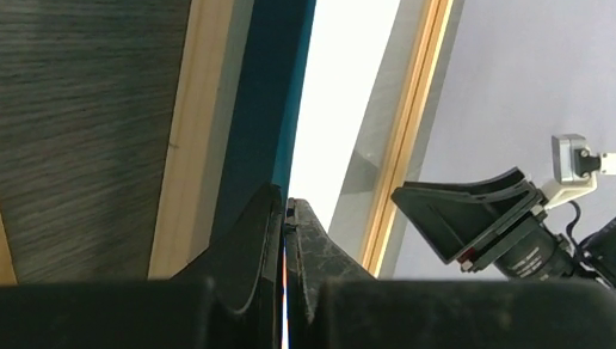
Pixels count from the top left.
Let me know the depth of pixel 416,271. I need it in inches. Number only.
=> 29.5
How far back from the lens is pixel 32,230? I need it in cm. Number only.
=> 17.3
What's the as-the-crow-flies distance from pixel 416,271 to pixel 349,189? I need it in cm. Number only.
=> 34.7
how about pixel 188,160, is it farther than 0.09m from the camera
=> yes
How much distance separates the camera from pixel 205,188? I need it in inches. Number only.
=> 8.8
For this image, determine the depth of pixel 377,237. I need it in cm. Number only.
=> 53.7
